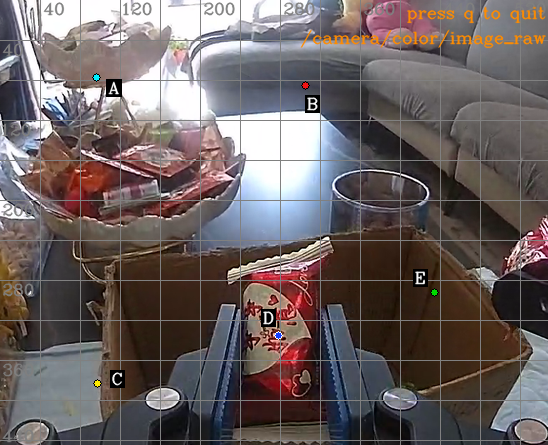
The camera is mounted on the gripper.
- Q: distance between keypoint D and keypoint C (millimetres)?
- Approx. 323 millimetres.
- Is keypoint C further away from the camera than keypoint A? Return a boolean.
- False
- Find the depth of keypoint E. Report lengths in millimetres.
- Approx. 310 millimetres.
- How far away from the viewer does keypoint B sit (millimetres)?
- Approx. 1862 millimetres.
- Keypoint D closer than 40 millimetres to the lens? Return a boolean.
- False
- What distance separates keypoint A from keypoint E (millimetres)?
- Approx. 441 millimetres.
